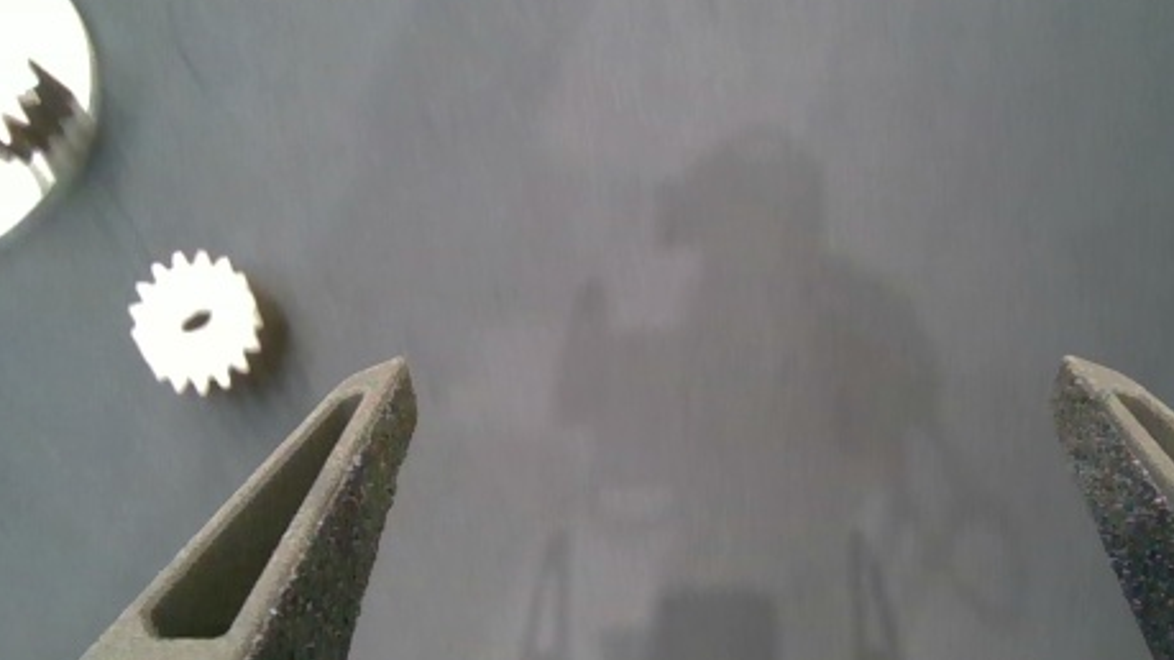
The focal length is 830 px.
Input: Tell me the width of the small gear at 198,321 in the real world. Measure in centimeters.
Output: The small gear at 198,321: about 4.1 cm.
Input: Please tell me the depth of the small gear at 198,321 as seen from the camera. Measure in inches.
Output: Estimated at 11.0 in.
